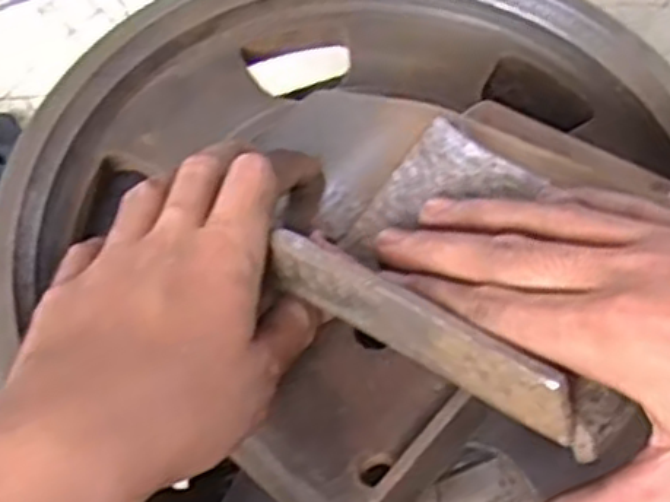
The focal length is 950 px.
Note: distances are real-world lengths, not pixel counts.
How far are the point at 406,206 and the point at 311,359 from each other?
70 mm

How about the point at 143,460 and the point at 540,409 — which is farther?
the point at 540,409

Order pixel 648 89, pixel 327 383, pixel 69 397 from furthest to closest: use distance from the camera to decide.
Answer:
pixel 648 89 > pixel 327 383 > pixel 69 397

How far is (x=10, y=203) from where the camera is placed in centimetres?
38.1

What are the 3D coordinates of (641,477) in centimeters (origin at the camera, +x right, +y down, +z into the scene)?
(8.5, 6.3, 26.2)

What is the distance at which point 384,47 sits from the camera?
46.1 centimetres

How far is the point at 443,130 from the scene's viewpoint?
1.159 feet

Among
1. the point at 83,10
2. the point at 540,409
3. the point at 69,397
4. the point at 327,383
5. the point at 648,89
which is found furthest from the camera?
the point at 83,10

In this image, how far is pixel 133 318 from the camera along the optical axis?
274 millimetres

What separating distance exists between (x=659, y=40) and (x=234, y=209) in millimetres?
699

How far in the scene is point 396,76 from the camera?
18.08 inches

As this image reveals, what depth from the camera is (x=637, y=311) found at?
25.0cm

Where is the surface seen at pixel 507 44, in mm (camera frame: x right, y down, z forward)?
(82, -99, 451)

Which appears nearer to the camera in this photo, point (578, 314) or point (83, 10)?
point (578, 314)

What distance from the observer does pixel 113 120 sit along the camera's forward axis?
17.06 inches

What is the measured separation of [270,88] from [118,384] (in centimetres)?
22.3

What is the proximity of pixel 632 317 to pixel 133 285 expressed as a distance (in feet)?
0.477

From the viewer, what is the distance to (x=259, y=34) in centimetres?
45.8

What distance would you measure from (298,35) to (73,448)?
0.280 m

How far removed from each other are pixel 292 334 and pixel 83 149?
0.159m

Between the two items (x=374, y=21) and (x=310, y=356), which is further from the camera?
(x=374, y=21)

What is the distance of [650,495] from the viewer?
0.850ft

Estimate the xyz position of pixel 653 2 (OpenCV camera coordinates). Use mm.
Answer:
(300, -235, 892)
